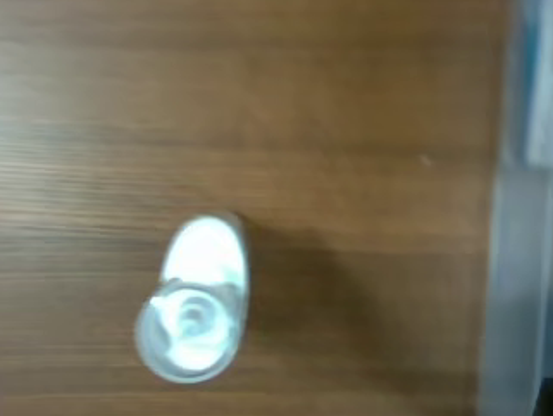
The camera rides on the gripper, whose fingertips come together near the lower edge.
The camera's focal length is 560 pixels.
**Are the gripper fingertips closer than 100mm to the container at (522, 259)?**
no

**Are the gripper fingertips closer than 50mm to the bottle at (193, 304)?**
no

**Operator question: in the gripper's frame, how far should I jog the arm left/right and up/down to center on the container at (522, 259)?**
right: 141mm, down: 88mm

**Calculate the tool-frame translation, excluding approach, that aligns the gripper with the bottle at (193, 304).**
left: 21mm, down: 28mm

